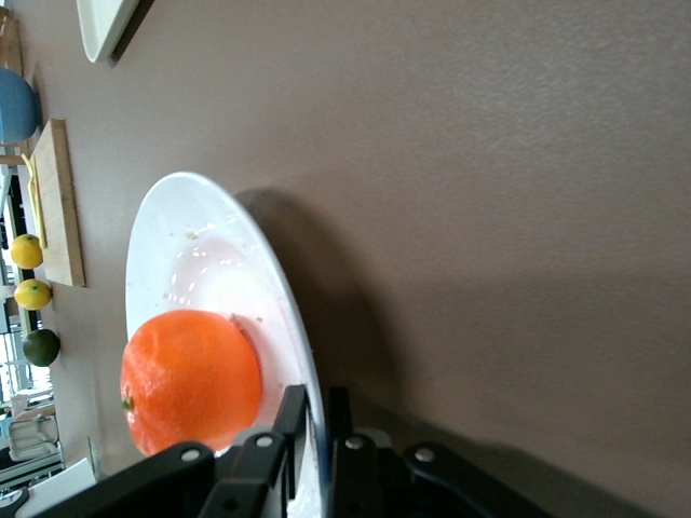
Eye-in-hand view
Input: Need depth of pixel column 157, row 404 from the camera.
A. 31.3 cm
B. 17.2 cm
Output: B
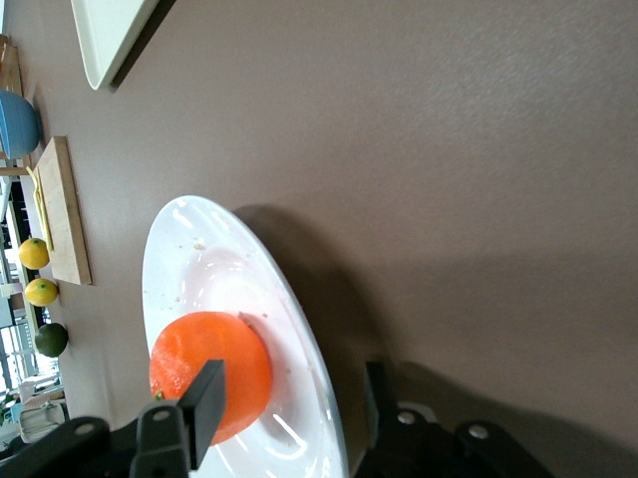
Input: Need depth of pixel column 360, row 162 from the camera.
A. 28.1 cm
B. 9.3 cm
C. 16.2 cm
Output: C
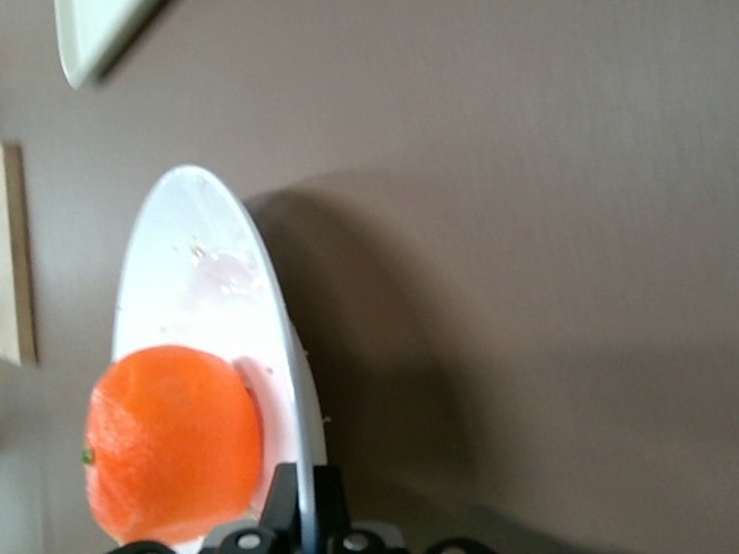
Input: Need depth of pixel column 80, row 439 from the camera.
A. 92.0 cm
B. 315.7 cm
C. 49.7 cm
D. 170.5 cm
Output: C
